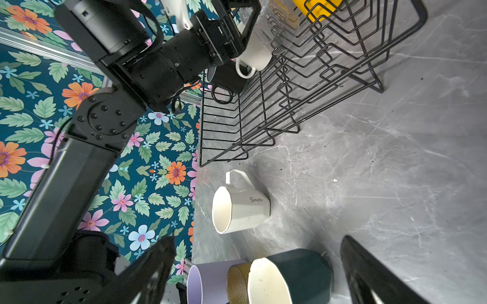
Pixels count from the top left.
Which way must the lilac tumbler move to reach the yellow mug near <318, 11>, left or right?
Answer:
Right.
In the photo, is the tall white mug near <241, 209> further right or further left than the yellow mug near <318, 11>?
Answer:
Left.
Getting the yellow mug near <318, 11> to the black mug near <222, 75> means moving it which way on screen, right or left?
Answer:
Left.
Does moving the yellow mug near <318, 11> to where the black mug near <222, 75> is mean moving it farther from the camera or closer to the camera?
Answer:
Farther.
